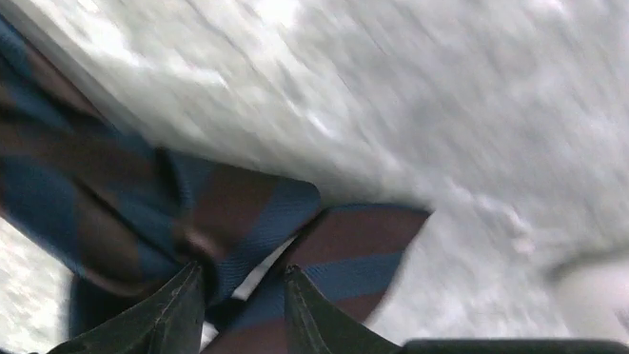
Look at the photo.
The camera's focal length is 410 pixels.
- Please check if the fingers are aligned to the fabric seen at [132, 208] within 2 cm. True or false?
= false
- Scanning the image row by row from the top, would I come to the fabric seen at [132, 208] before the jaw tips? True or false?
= true
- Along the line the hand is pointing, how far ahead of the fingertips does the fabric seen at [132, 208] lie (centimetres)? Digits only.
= 2.4
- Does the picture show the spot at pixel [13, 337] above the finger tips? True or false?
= false
